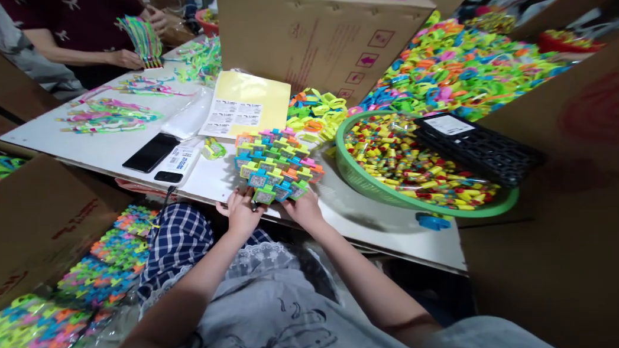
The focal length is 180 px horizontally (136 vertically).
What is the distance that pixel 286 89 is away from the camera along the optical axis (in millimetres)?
600

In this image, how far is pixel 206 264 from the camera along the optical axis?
28.7 centimetres

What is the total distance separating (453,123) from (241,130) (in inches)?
18.82

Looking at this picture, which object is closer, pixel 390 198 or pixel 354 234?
pixel 390 198

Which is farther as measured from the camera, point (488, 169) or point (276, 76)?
point (276, 76)

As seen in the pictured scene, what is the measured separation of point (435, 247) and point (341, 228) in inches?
8.54

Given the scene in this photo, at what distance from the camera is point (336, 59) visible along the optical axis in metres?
0.587

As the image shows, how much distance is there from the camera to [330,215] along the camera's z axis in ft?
1.534

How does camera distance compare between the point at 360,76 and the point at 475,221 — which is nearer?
the point at 475,221

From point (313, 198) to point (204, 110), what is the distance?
48.2cm

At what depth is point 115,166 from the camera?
1.123ft

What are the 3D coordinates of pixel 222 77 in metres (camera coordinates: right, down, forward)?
(-0.264, -0.400, 0.517)

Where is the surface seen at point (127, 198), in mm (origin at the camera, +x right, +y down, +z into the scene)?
(-820, 156, 651)

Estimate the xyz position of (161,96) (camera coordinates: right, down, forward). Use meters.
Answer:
(-0.514, -0.370, 0.526)

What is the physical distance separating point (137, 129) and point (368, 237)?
715 millimetres

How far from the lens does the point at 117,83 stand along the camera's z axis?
480mm

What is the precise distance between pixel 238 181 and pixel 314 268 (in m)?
0.319

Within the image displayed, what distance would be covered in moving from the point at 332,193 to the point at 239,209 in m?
0.245

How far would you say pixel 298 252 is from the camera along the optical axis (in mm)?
462

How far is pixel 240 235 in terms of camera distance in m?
0.338

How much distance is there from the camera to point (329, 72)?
0.621m
